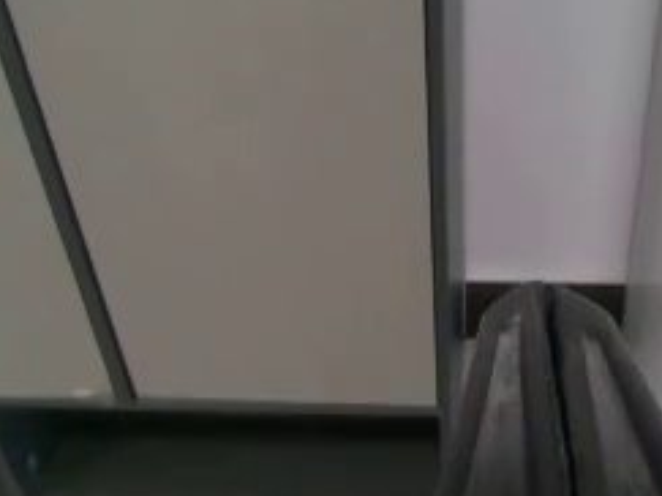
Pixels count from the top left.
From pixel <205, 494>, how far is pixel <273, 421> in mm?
74 millimetres
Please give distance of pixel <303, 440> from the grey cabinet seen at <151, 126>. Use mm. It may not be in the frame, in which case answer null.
289 millimetres
